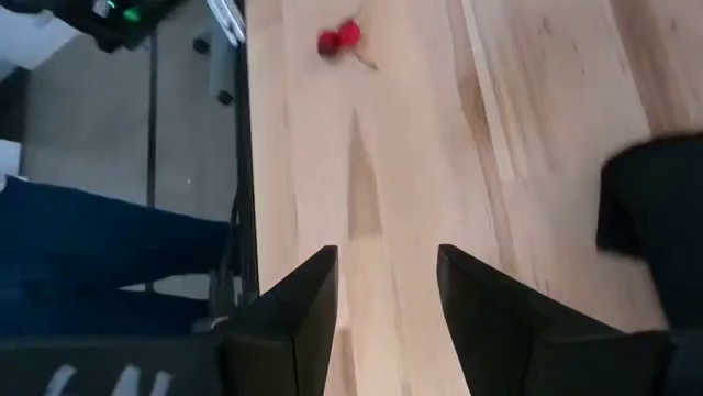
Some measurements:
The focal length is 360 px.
right of the claw: the red berry at (327, 39)? (yes/no)
No
How far apart sideways are the gripper tips and the black cloth at (650, 216), and in what direction, in cm? No need to be exact.
Right by 14 centimetres
How far must I push the gripper forward so the fingertips line up with the black cloth at (650, 216), in cm? No need to be exact.
7 centimetres
What advance is still needed to bring the fingertips level with the red berry at (327, 39), in cm? No need to be exact.
25 centimetres
